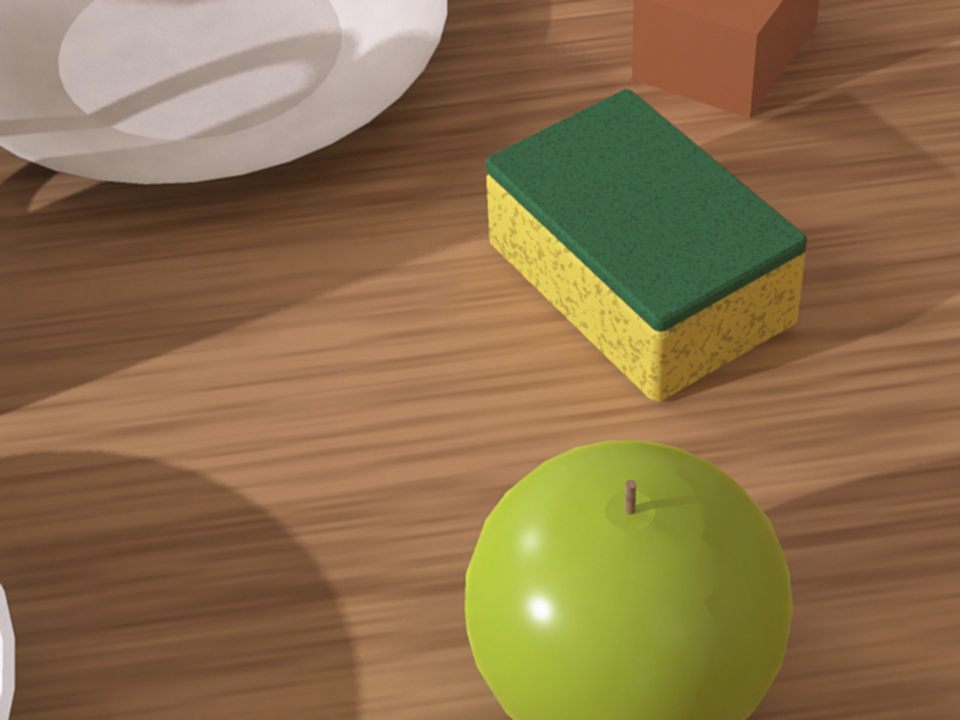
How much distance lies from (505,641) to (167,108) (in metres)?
0.29

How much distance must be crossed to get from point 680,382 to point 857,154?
0.410 ft

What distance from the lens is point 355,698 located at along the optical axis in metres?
0.51

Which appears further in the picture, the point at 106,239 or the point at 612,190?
the point at 106,239

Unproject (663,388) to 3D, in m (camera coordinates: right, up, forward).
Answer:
(0.055, -0.009, 0.569)

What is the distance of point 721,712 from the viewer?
1.490ft

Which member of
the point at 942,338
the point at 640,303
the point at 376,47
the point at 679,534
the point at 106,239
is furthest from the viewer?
the point at 376,47

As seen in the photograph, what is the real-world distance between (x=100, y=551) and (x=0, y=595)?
0.07m

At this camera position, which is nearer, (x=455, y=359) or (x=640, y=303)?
(x=640, y=303)

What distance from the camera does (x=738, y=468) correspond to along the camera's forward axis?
55.7 cm

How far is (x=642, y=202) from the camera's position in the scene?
0.58m

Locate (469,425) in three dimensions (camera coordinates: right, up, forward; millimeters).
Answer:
(-3, -20, 572)

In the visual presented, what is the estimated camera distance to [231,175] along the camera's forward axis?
2.038 ft

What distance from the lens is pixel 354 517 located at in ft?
1.80

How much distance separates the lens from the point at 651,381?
0.57 meters

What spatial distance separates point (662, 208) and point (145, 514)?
17.9 cm

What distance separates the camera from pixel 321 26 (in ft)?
2.29
